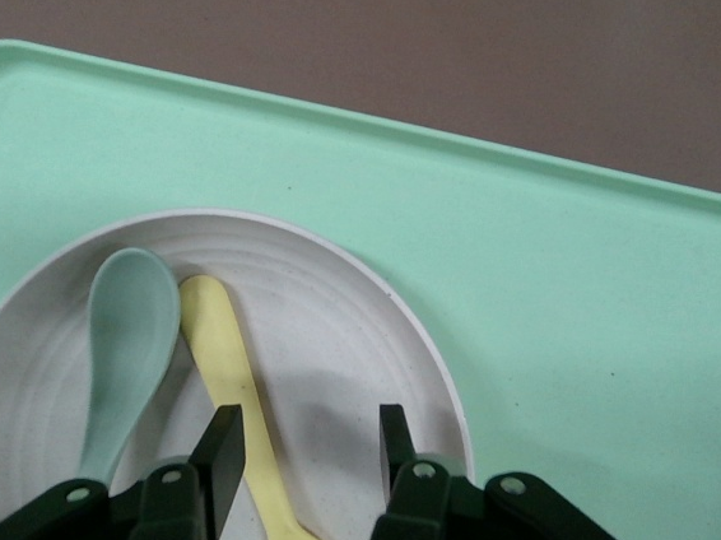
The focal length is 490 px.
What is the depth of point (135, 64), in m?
0.222
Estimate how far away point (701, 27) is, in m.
0.209
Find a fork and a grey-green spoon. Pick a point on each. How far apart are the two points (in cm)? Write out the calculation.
Fork: at (232, 383), depth: about 19.3 cm
Grey-green spoon: at (122, 352), depth: about 19.3 cm
Gap across the image: about 4.5 cm
Depth gap = 19.3 - 19.3 = 0.0 cm
Total distance = sqrt(gap across the image^2 + depth gap^2) = sqrt(4.5^2 + 0.0^2) = 4.5 cm
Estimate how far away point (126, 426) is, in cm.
18.6
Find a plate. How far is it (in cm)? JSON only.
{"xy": [353, 364], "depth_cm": 20.0}
